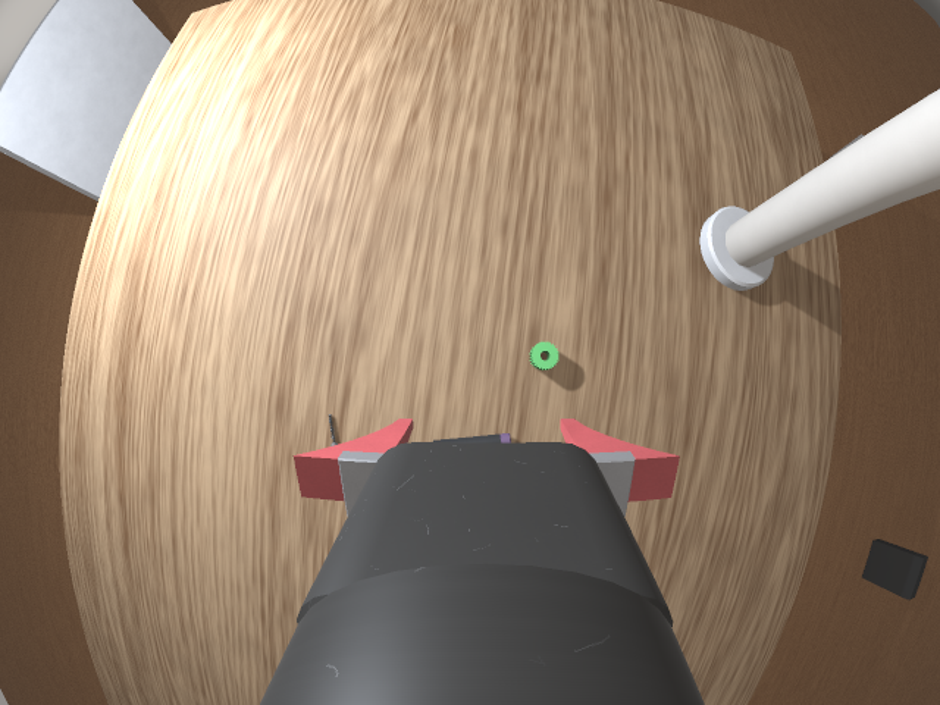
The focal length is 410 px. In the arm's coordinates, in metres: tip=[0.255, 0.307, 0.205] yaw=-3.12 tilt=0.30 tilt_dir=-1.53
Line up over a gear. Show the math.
Gear: at (547, 351)
Going straight down, the gripper lands at: (488, 403)
Gap right in the image ≈ 0.052 m
Gap up in the image ≈ 0.045 m
Image right, in the arm's axes = (cos(yaw), sin(yaw)) = (cos(-3.12), sin(-3.12)) = (-1.000, -0.022)
Image up, in the arm's axes = (-sin(yaw), cos(yaw)) = (0.022, -1.000)
Move = gap right * image right + gap up * image up = 0.052 * (-1.000, -0.022) + 0.045 * (0.022, -1.000) = (-0.051, -0.046) m
Goal = tip + move = (0.255, 0.307) + (-0.051, -0.046) = (0.204, 0.261) m
Distance to move = sqrt((-0.051)^2 + (-0.046)^2) = 0.069 m
Already lined up (within 0.02 m)? 0.069 >= 0.02, so no
